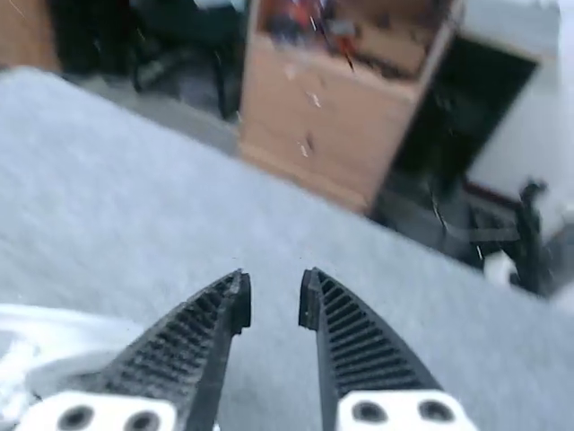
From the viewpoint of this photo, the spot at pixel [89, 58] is 195.4 centimetres away.
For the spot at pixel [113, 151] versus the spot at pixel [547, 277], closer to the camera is the spot at pixel [113, 151].
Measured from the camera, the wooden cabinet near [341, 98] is 122.8 centimetres away.
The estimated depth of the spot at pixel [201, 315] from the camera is 10.3 centimetres.
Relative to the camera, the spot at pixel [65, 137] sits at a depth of 55.4 centimetres.
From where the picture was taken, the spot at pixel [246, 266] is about 45.6 centimetres away.
